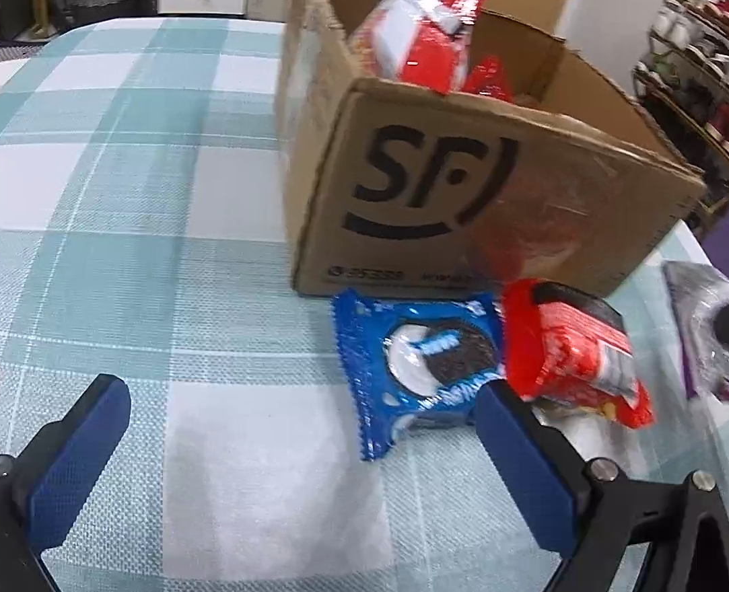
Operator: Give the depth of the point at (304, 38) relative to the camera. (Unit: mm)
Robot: I'd say 163 mm.
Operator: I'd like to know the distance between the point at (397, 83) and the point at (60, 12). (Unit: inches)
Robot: Close to 80.6 in.
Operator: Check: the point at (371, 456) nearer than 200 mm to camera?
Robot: yes
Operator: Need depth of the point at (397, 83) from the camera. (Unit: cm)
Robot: It's about 10.4 cm away.
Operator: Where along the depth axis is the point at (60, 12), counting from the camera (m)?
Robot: Looks like 1.129 m.
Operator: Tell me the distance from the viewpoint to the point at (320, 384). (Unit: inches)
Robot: 6.5 in from the camera.
